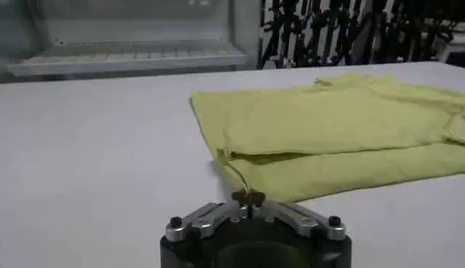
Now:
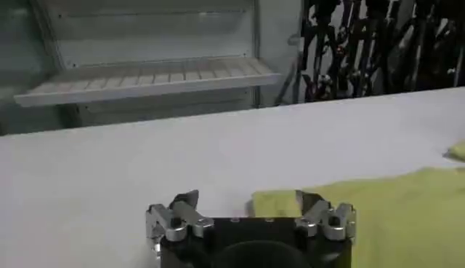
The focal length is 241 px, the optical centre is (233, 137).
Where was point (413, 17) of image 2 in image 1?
[371, 10]
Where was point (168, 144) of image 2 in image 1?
[137, 90]
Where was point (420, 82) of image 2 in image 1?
hidden
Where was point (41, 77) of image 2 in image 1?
[31, 52]
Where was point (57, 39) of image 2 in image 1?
[46, 18]
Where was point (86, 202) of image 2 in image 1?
[74, 116]
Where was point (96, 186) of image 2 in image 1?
[82, 110]
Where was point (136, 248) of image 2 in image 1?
[106, 134]
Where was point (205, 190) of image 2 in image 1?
[157, 112]
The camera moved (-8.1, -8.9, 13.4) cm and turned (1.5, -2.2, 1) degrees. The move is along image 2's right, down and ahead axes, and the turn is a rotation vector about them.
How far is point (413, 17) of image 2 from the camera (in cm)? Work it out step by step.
Same point in image 1: (371, 10)
Lens distortion: small
Corrected for the turn = (371, 10) rotated by (-1.5, 2.2, -1) degrees = (379, 13)
Shift in x = 379 - 413 = -34 px
Pixels from centre = 379 - 233 = 146 px
Depth = (focal length * move right - pixels from centre * move ahead) / shift = (241 * (-8.1) - 146 * 13.4) / (-34) = (-1952.1 - 1956.4) / (-34) = -3908.5 / (-34) = 115.0 cm
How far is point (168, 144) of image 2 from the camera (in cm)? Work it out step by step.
Same point in image 1: (137, 90)
Lens distortion: small
Corrected for the turn = (137, 90) rotated by (-1.5, 2.2, -1) degrees = (147, 99)
Shift in y = 99 - 144 = -45 px
Pixels from centre = 99 - 137 = -38 px
Depth = (focal length * move down - pixels from centre * move ahead) / shift = (241 * (-8.9) - (-38) * 13.4) / (-45) = (-2144.9 - (-509.2)) / (-45) = -1635.7 / (-45) = 36.3 cm
